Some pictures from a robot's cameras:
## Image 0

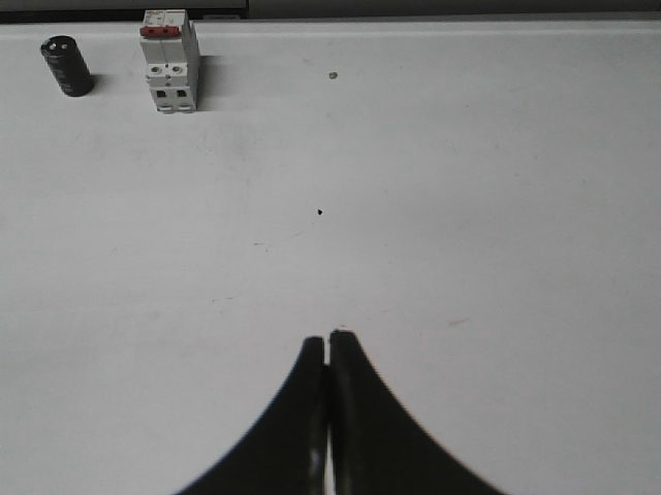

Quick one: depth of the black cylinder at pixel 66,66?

Depth: 450mm.

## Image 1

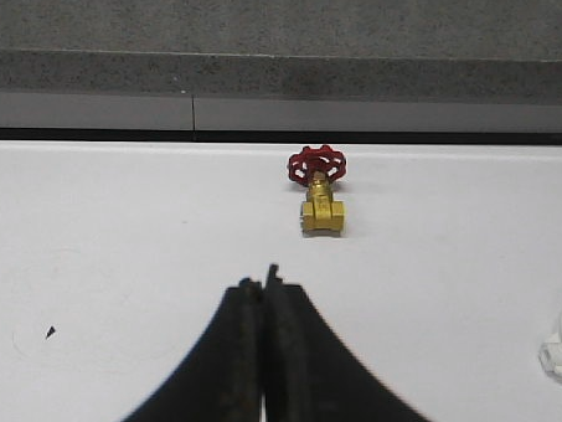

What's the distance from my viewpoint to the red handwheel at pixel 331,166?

Around 528mm.

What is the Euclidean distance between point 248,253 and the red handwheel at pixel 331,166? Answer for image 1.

Just about 109mm.

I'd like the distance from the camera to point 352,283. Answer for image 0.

Point 352,283 sits about 380mm away.

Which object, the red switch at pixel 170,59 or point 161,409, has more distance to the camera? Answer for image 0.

Looks like the red switch at pixel 170,59.

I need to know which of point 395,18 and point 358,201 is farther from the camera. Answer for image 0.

Point 395,18.

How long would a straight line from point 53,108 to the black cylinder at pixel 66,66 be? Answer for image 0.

Straight line: 43mm.

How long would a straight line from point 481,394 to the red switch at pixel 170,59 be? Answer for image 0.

approx 364mm

